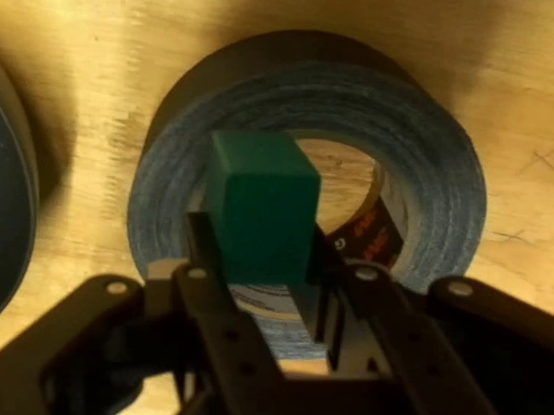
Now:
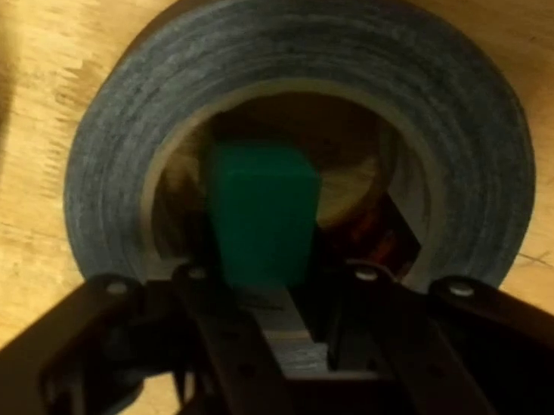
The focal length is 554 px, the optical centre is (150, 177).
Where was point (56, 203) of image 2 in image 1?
[114, 223]
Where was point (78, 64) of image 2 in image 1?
[125, 116]
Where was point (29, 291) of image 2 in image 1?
hidden
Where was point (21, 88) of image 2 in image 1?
[81, 138]
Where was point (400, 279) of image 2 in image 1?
[391, 268]
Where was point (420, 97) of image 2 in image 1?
[390, 136]
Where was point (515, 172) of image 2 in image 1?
[469, 183]
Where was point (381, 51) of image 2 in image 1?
[356, 106]
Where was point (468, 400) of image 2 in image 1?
on the gripper
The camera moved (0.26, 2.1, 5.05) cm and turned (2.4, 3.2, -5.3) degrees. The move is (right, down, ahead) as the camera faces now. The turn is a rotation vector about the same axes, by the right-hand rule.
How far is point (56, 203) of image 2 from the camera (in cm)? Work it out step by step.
Match in image 1: (114, 223)
Lens distortion: small
Corrected for the turn = (114, 223) rotated by (-2.4, -3.2, 5.3) degrees = (77, 242)
Shift in y = 242 − 203 = 39 px
Pixels from centre = 242 − 177 = 65 px
Depth = (focal length × move down − pixels from centre × move ahead) ÷ shift = (554 × 2.1 − 65 × 5.05) ÷ 39 = (1163.4 − 328.25) ÷ 39 = 835.15 ÷ 39 = 21.4 cm
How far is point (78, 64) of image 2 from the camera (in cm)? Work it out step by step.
Match in image 1: (125, 116)
Lens distortion: small
Corrected for the turn = (125, 116) rotated by (-2.4, -3.2, 5.3) degrees = (99, 136)
Shift in y = 136 − 64 = 72 px
Pixels from centre = 136 − 177 = -41 px
Depth = (focal length × move down − pixels from centre × move ahead) ÷ shift = (554 × 2.1 − (-41) × 5.05) ÷ 72 = (1163.4 − (-207.05)) ÷ 72 = 1370.45 ÷ 72 = 19.0 cm
